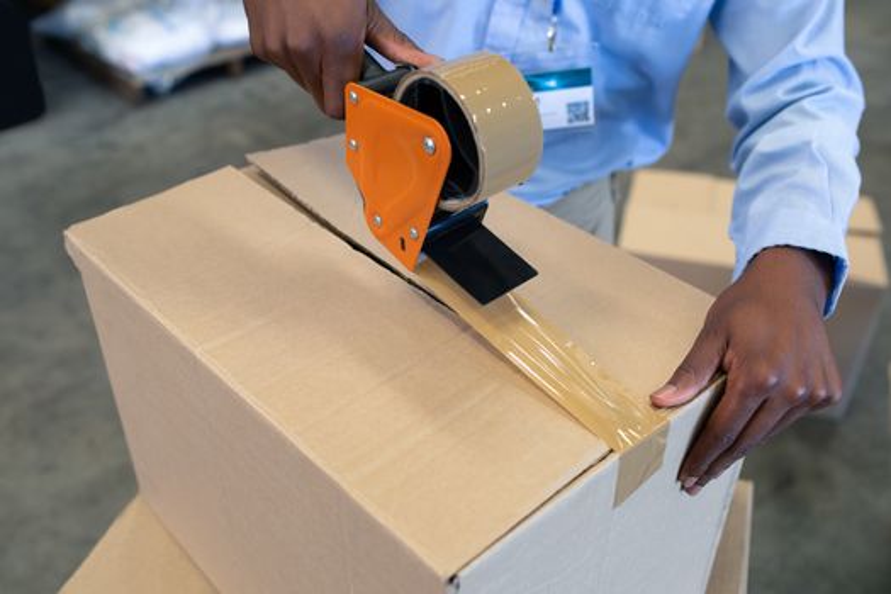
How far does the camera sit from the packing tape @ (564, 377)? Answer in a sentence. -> From the look of it, the packing tape @ (564, 377) is 90.8 centimetres from the camera.
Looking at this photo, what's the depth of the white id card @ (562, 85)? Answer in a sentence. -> In this image, the depth of the white id card @ (562, 85) is roughly 124.0 centimetres.
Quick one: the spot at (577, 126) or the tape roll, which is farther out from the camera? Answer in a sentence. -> Of the two, the tape roll and the spot at (577, 126), the farther is the spot at (577, 126).
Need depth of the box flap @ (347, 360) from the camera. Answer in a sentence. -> The box flap @ (347, 360) is at a depth of 92.1 centimetres.
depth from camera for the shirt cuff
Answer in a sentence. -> The shirt cuff is at a depth of 99.9 centimetres.
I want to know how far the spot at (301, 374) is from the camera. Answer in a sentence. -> The depth of the spot at (301, 374) is 90.8 centimetres.
